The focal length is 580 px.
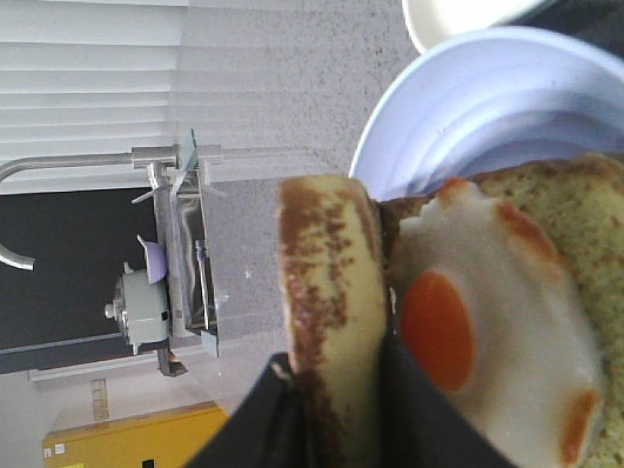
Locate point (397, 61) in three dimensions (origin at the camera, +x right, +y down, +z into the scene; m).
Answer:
(0.041, -0.082, 0.274)

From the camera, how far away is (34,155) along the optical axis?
159.8cm

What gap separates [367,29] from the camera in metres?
0.302

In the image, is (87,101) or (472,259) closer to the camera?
(472,259)

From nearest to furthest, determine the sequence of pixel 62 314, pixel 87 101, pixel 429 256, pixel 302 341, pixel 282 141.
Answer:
1. pixel 302 341
2. pixel 429 256
3. pixel 282 141
4. pixel 87 101
5. pixel 62 314

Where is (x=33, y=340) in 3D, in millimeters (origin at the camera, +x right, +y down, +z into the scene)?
(-925, 354, 1968)

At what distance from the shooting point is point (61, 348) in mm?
1992

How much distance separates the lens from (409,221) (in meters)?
0.213

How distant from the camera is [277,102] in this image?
47.2 centimetres

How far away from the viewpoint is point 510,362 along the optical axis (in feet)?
0.523

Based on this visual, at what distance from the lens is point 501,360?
0.535ft

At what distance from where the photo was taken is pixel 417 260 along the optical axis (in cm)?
20.3

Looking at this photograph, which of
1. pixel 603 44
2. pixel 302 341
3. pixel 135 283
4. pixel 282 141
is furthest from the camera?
pixel 135 283

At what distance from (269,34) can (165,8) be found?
530 millimetres

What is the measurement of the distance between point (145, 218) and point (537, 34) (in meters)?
2.048

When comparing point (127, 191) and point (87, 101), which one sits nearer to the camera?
point (87, 101)

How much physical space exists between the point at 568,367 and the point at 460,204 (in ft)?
0.194

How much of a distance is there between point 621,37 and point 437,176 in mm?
94

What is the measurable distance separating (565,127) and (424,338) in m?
0.082

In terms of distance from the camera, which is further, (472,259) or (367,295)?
(472,259)

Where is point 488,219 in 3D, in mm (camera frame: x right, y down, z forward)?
(51, -4, 165)

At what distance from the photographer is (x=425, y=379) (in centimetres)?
9.7

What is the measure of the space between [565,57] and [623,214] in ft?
0.129
